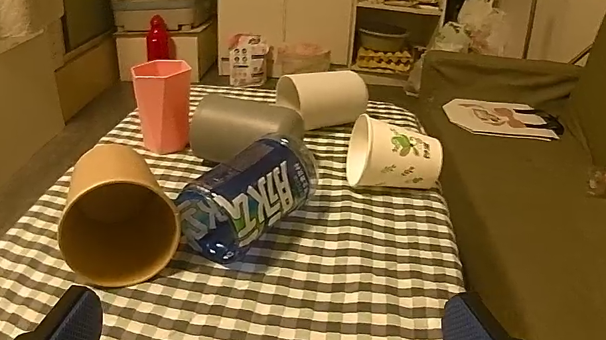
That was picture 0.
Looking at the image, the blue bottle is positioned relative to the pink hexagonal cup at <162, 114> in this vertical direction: down.
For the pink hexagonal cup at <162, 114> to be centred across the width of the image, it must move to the right.
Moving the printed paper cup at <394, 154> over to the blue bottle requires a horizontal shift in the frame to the left.
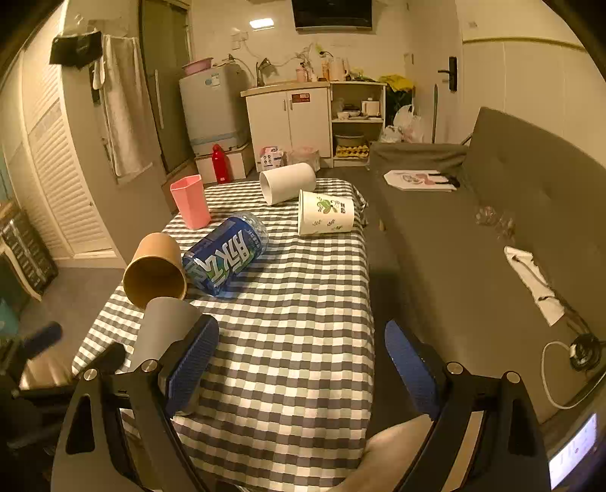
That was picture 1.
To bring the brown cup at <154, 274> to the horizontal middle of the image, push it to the right.
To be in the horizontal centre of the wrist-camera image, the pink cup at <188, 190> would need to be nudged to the right.
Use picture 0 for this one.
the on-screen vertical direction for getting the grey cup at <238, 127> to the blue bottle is down
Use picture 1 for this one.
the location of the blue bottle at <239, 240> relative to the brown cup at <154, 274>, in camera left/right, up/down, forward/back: 0.15 m to the right, 0.05 m up and 0.02 m back
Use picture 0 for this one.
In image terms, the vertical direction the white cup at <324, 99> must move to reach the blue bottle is down.
